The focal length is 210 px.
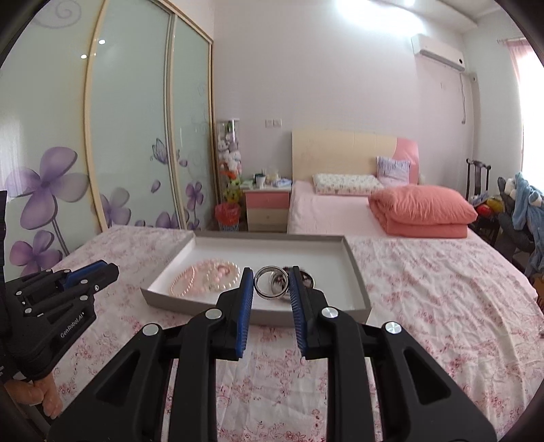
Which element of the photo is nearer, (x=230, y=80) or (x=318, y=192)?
(x=318, y=192)

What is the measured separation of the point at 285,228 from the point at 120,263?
1.83 m

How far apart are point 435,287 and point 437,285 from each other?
0.01 metres

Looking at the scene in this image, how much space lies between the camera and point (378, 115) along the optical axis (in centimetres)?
191.8

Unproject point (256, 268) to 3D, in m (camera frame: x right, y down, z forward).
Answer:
(-0.028, 0.086, 0.372)

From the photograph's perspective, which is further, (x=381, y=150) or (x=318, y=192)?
(x=381, y=150)

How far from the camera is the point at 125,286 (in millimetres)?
309

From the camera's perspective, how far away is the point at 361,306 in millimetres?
255

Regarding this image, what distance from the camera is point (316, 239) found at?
42.2cm

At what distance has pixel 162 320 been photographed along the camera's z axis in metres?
0.25

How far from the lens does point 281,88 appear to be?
1962 millimetres

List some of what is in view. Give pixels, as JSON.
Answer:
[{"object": "plain silver metal ring", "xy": [271, 282]}]

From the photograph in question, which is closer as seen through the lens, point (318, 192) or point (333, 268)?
point (333, 268)

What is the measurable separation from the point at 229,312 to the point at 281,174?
7.582 feet

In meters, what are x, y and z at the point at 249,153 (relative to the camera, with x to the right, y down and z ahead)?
(-0.254, -0.754, 2.276)

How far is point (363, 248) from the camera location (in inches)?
16.89

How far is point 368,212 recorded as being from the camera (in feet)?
4.71

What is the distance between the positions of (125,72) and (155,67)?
0.34 meters
